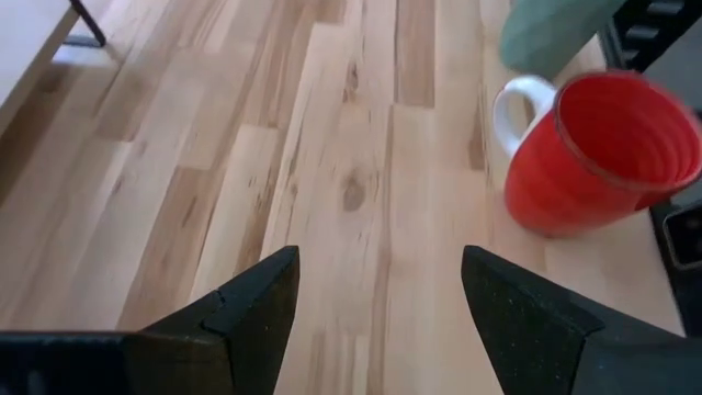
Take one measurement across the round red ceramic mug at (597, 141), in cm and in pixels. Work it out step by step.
True size ≈ 9.7 cm
Opposite edges: (594, 72), (602, 224)
Size in pixels = sqrt((602 - 594)^2 + (224 - 72)^2) = 152 px
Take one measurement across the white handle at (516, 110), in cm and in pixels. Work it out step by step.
True size ≈ 5.4 cm
Opposite edges: (497, 135), (542, 79)
Size in pixels = sqrt((542 - 497)^2 + (135 - 79)^2) = 72 px
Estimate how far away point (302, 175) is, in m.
0.303
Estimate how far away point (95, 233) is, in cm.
27.3
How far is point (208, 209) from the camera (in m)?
0.286
